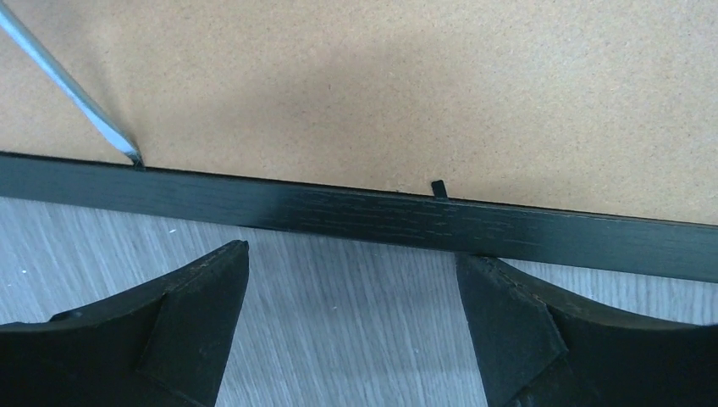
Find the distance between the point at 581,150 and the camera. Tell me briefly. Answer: Roughly 0.133 m from the viewpoint.
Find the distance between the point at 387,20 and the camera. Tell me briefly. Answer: Roughly 0.127 m from the viewpoint.
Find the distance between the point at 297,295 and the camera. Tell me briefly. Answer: Roughly 0.171 m from the viewpoint.
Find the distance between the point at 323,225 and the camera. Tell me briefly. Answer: Roughly 0.147 m from the viewpoint.
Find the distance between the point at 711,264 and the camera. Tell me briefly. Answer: Roughly 0.128 m from the viewpoint.
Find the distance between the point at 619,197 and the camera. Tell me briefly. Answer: Roughly 0.135 m from the viewpoint.
